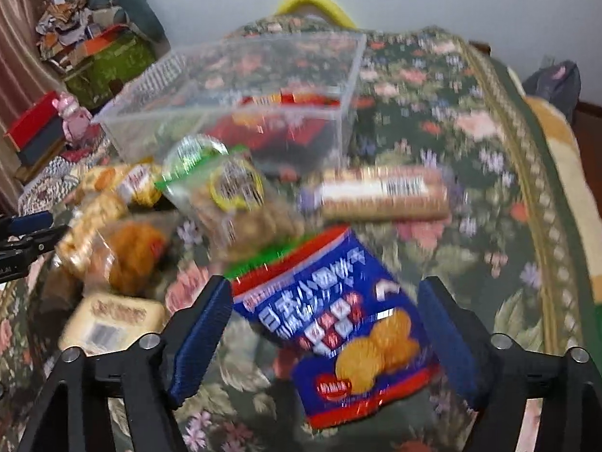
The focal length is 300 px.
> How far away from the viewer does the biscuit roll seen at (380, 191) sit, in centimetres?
20.7 centimetres
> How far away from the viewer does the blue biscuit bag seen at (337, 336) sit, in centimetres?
13.0 centimetres
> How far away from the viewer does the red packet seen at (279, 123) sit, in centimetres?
20.9 centimetres
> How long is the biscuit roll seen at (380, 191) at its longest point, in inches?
4.5 inches
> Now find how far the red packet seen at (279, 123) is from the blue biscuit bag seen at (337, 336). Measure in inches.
5.8 inches
